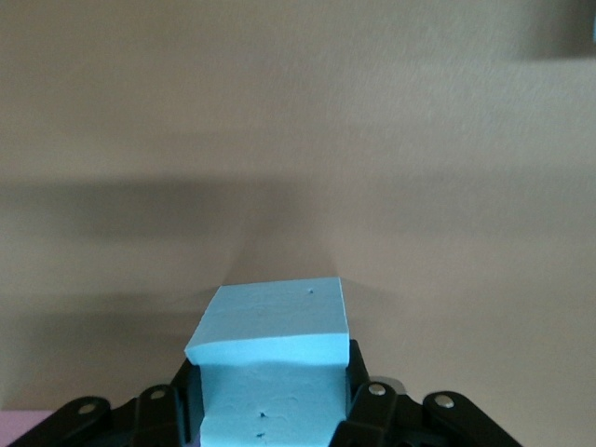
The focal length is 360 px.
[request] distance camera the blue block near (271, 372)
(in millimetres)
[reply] I'd estimate 128 millimetres.
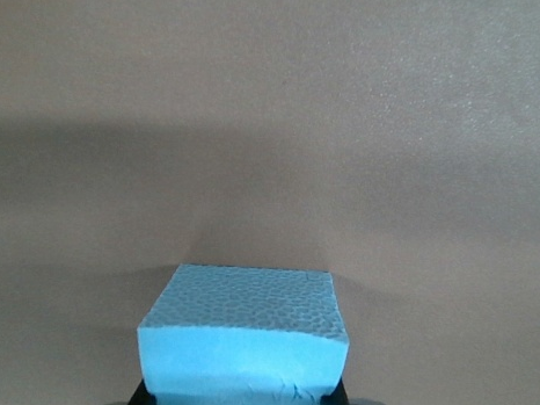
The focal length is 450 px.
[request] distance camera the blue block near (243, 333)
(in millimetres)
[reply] I'd estimate 117 millimetres.
